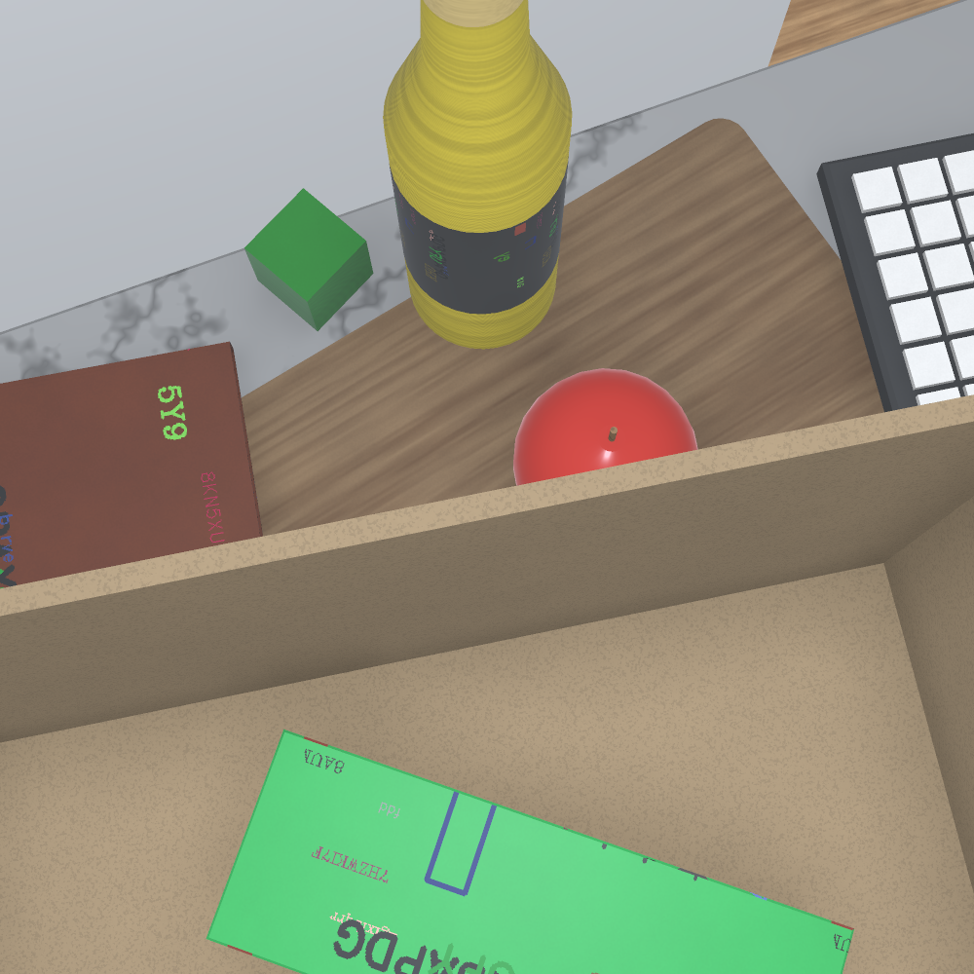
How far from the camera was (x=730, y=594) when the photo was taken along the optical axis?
564 mm

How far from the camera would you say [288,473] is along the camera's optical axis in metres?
0.58

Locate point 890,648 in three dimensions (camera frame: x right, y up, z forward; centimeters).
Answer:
(15.4, -6.1, 55.9)

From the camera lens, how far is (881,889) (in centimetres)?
53.8

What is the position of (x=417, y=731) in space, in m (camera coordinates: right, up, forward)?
(-0.026, -0.092, 0.553)

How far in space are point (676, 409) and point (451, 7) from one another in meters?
0.20

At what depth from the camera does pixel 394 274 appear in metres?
0.60

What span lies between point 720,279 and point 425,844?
26.3 cm

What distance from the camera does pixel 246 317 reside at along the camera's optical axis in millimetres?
597

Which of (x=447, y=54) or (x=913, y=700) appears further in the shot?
(x=913, y=700)

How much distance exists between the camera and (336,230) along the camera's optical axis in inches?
22.42

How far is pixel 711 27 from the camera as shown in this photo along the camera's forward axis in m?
1.16

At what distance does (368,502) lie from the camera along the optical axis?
0.58m

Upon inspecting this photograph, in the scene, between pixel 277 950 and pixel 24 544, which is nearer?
pixel 277 950

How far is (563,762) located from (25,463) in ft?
0.78

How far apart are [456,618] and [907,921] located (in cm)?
20.6

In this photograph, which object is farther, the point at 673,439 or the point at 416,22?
the point at 416,22
